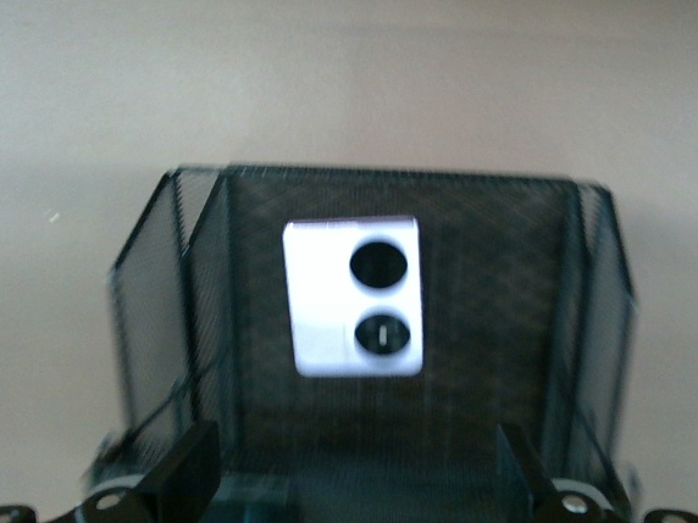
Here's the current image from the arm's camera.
Question: Figure out the three-component gripper-frame offset to the basket seen at (x=598, y=310). I need it in inches.
Answer: 4.9 to the right, 0.9 up, 3.9 forward

Question: alignment move for the lilac-white phone seen at (x=355, y=298), in inches?
Answer: 0.4 to the left, 1.0 up

Question: How far forward, along the gripper's axis, is the lilac-white phone seen at (x=355, y=298) from the tips of the jaws, in inches? Leave out the unit.
Answer: 4.8

